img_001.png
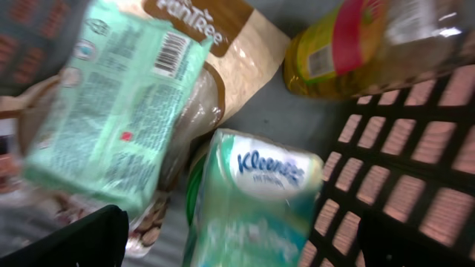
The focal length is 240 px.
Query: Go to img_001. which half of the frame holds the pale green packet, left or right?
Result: left
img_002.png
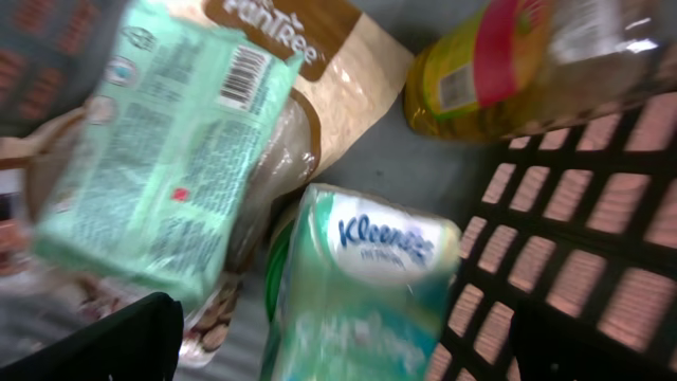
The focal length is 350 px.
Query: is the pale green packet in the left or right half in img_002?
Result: left
